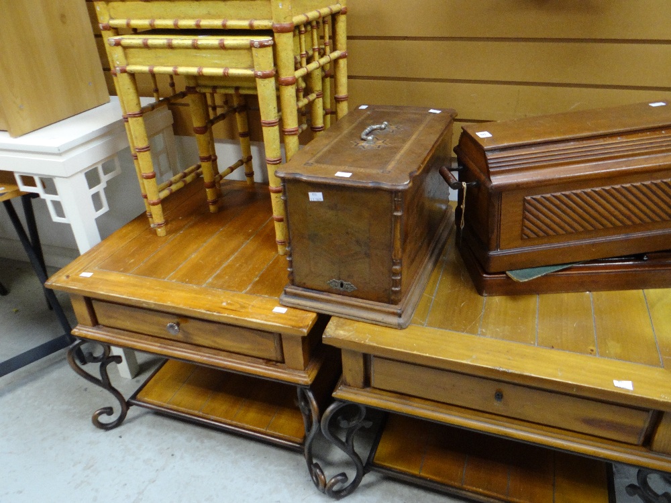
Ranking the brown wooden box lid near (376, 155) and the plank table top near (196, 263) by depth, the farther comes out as the plank table top.
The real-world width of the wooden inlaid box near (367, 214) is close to 0.36 metres.
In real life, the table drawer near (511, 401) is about 0.54 metres long.
